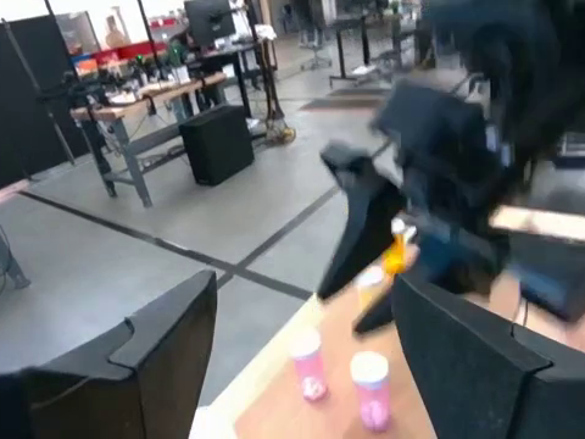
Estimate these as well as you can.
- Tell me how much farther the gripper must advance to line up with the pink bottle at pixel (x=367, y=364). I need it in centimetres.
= 13.6
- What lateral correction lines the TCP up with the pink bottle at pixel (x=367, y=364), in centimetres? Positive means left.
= -5.5
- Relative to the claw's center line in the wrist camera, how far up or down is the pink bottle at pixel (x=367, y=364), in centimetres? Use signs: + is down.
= 13.7
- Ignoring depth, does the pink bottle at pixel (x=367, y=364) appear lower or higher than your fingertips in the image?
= lower
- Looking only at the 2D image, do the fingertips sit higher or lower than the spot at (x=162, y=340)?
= higher
